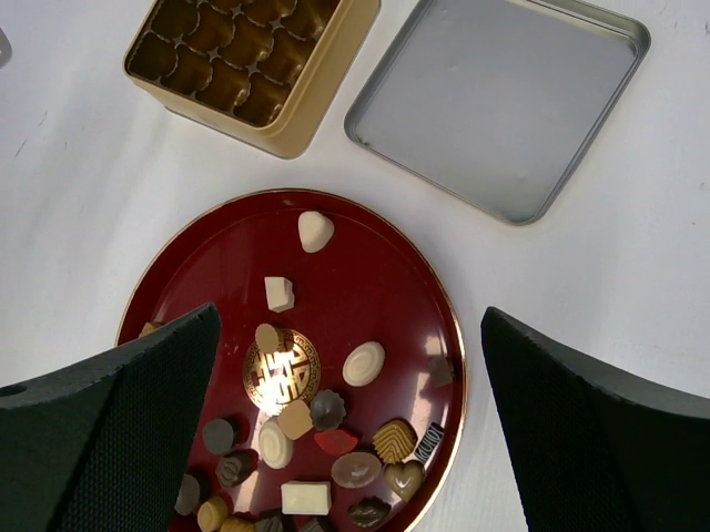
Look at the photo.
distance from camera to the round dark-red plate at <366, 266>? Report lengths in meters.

about 0.357 meters

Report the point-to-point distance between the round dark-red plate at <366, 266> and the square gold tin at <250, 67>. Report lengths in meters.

about 0.191 meters

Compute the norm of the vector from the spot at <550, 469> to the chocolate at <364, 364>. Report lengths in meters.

about 0.240 meters

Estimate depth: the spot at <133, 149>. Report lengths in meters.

about 0.447 meters

